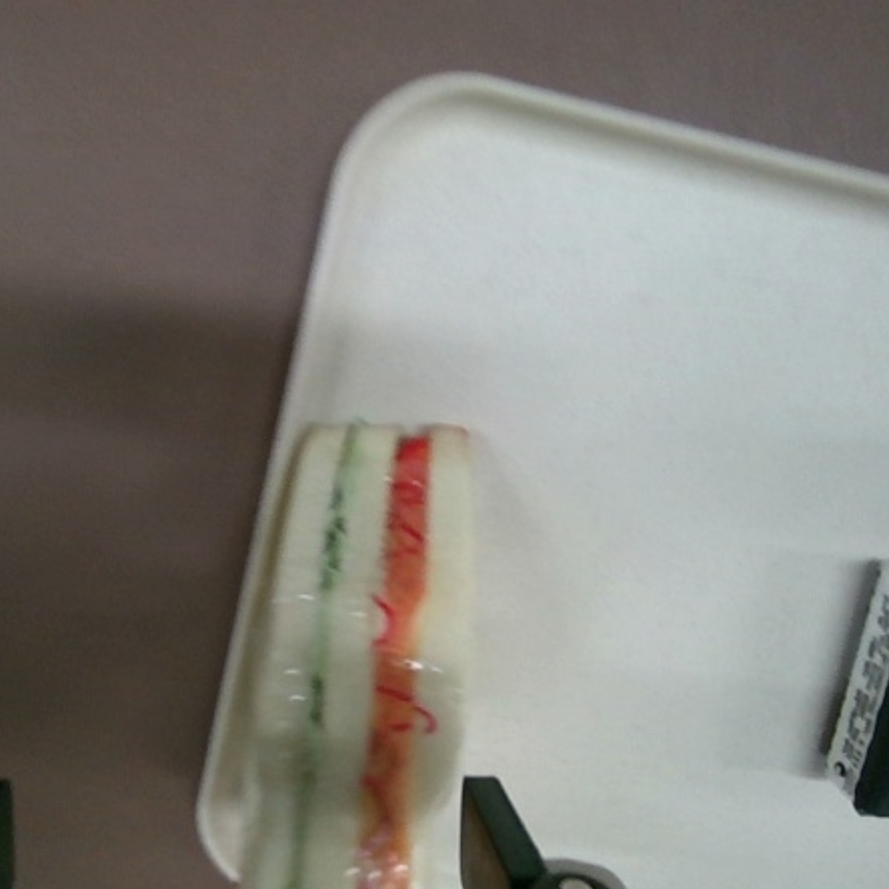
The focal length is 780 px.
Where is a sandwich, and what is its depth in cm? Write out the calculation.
Position in the image: (359, 701)
Endpoints: (249, 688), (463, 701)
Size in pixels = sqrt((463 - 249)**2 + (701 - 688)**2) = 214 px
Real size ~ 4.9 cm
Distance = focal length * real size / size in pixels = 780 * 4.9 / 214 = 17.9 cm
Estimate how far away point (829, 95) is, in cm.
20.7
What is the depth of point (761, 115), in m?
0.209
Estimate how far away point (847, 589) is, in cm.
23.9
